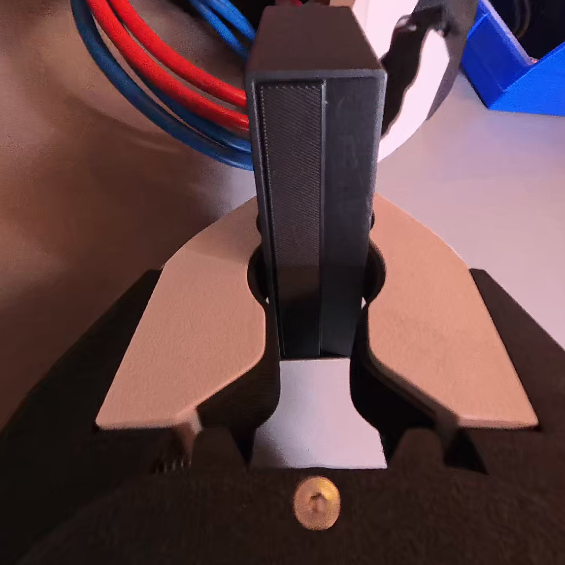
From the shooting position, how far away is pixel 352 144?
0.224 ft

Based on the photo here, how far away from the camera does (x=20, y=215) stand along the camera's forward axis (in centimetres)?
15.0

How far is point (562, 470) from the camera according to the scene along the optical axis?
58 millimetres

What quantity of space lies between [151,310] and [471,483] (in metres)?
0.064

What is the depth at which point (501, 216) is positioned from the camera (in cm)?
25.8

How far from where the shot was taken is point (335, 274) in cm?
9.4

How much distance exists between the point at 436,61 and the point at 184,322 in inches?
6.74

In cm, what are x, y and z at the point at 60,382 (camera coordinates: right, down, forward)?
(-3.8, 1.6, 7.6)

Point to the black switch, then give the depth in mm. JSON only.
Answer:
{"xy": [315, 111], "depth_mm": 64}

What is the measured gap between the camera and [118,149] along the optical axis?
0.568 feet

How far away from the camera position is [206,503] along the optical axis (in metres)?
0.055

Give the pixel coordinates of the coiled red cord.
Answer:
[151, 39]

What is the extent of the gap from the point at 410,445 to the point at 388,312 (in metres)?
0.027

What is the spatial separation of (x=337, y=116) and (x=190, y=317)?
49 mm

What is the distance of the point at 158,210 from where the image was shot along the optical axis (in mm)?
170

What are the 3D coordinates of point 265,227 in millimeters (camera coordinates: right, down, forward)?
(-3, -12, 83)
